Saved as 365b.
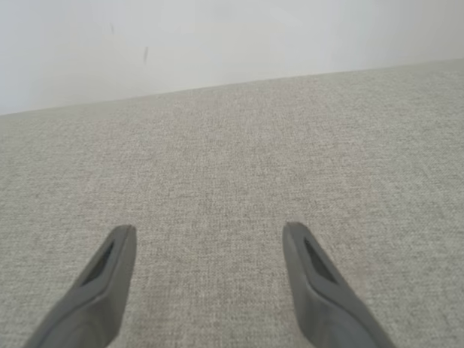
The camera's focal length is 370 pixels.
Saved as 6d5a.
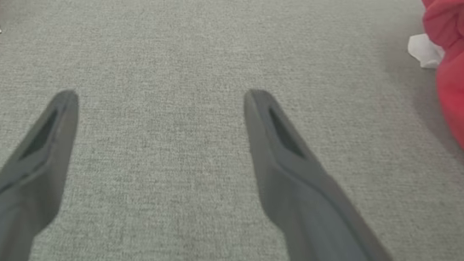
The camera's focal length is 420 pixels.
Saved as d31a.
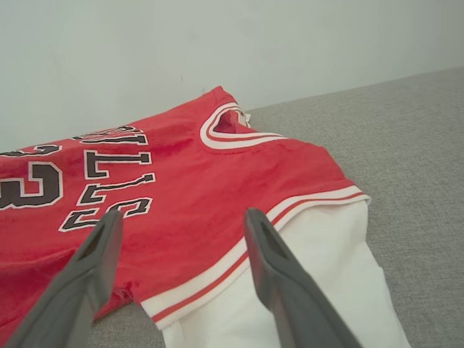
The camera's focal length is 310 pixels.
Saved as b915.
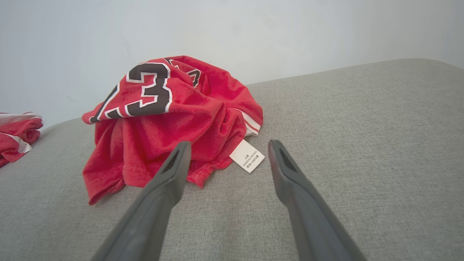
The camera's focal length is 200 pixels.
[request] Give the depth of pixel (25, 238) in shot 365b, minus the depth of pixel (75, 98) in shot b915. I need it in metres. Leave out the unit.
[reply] -0.565
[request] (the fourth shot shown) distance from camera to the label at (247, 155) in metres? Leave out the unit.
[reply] 0.220
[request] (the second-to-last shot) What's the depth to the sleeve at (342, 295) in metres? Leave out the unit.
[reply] 0.160
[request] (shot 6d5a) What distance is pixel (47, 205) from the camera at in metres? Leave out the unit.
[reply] 0.083
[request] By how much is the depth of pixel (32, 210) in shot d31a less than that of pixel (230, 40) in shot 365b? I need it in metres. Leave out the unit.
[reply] 0.252
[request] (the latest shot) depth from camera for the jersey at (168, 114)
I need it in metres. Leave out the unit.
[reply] 0.194
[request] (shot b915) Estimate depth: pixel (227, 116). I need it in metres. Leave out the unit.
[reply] 0.225
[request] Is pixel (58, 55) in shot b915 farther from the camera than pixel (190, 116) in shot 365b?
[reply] yes
